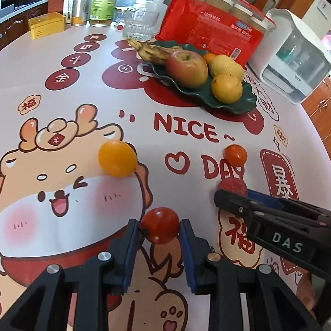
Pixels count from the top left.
What would you say the width of the small smooth red tomato at (160,225) is?
A) 5.7 centimeters B) 2.7 centimeters C) 1.3 centimeters
Answer:
B
what depth is the small smooth red tomato at (160,225) at
A) 2.7 centimeters B) 11.5 centimeters C) 5.6 centimeters D) 23.5 centimeters
Answer:
B
